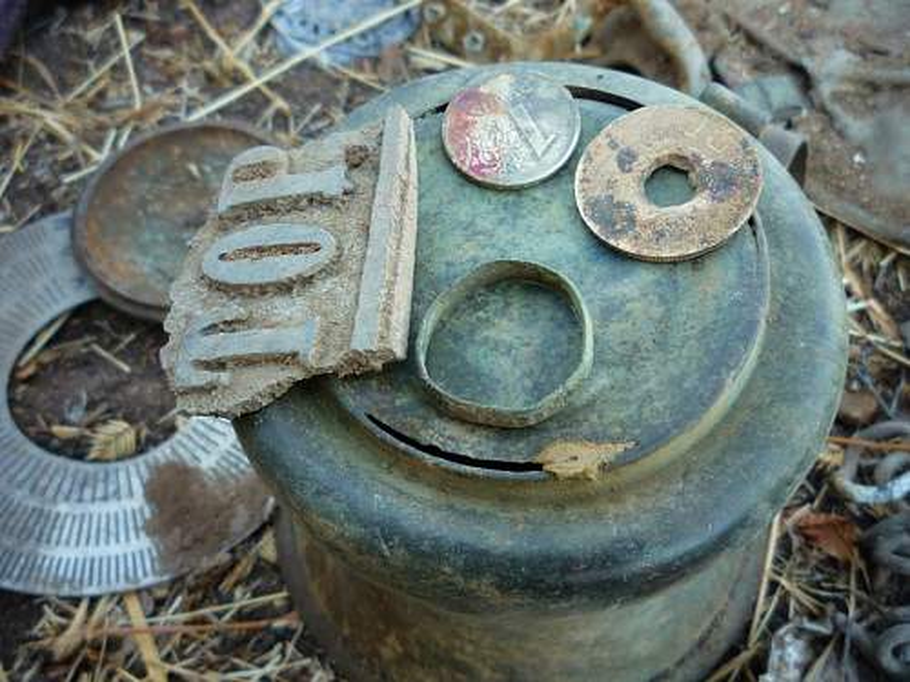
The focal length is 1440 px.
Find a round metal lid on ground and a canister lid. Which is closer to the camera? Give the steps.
Round metal lid on ground: pixel (153, 210), depth ≈ 32.0 cm
Canister lid: pixel (519, 337), depth ≈ 19.8 cm
Comparison: 19.8 < 32.0
Closer: canister lid
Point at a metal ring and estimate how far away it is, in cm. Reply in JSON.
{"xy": [501, 411], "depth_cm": 18.7}
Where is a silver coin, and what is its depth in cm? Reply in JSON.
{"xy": [512, 130], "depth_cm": 21.2}
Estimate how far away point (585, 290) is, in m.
0.20
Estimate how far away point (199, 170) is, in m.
0.33
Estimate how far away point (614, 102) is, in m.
0.22
